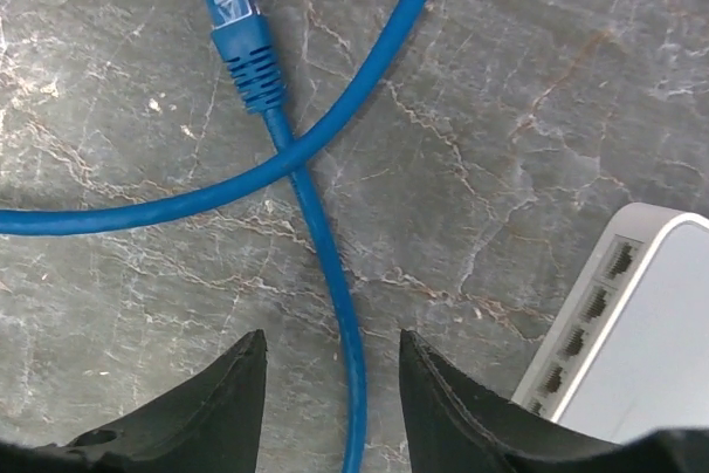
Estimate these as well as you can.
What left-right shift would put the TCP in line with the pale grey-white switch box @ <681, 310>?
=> Approximately 4.4 inches right.
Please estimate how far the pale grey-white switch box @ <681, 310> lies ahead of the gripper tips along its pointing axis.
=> 0.5 inches along the approach axis.
